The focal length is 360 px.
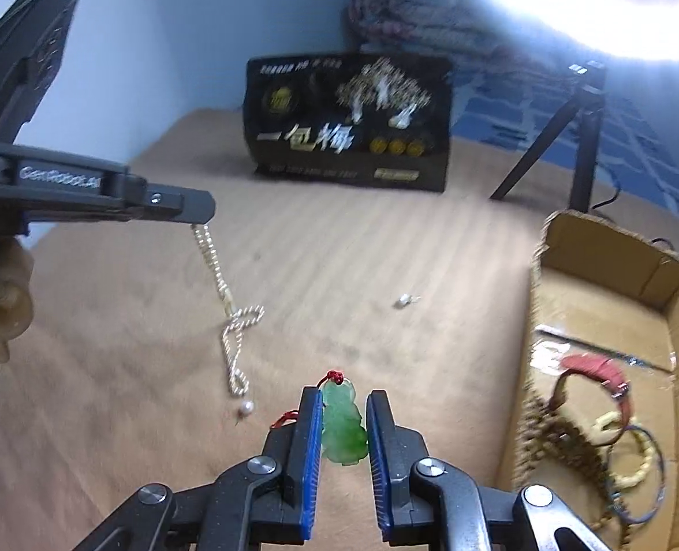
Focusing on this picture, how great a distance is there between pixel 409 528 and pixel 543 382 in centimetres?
20.7

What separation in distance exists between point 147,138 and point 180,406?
0.554m

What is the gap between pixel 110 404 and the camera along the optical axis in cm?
23.1

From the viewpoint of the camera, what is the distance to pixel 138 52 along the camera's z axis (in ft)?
1.537

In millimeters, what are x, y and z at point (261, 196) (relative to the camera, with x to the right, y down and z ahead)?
(-92, -95, 409)

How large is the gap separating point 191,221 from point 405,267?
0.193 metres

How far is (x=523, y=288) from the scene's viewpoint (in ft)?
0.936

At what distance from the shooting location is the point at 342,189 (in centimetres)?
40.7

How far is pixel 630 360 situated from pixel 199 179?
53.4 cm

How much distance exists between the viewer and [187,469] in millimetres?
196

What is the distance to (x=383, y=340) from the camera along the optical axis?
260 mm

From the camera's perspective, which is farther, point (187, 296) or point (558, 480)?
point (187, 296)

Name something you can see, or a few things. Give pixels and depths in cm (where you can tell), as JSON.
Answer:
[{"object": "green jade pendant", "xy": [343, 426], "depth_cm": 11.2}, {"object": "pearl necklace", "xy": [232, 320]}, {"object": "cardboard box", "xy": [619, 284], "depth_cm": 26.2}]

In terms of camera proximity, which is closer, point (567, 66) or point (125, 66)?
point (125, 66)

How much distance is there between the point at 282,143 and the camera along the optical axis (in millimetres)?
393

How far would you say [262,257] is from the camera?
0.334 meters

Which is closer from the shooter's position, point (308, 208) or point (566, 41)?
point (308, 208)

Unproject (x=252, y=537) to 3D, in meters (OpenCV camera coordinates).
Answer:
(-0.018, 0.054, 0.058)
